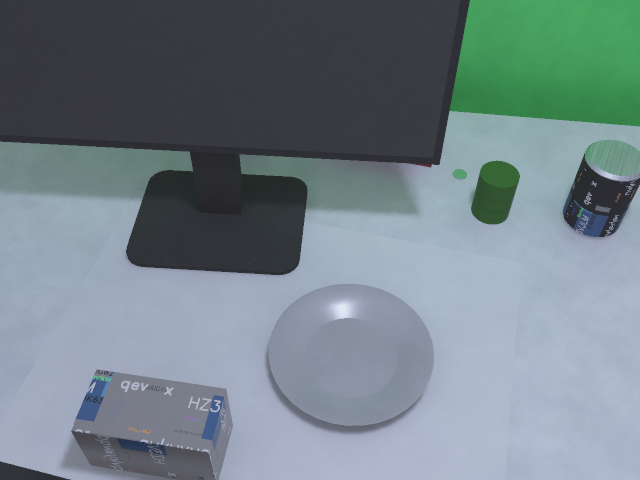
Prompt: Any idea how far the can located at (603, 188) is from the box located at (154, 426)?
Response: Straight line: 58.6 centimeters.

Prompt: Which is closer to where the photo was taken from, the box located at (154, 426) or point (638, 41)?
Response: Should be the box located at (154, 426).

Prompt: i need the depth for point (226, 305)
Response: Roughly 84.1 centimeters.

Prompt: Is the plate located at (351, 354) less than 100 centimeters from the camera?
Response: Yes

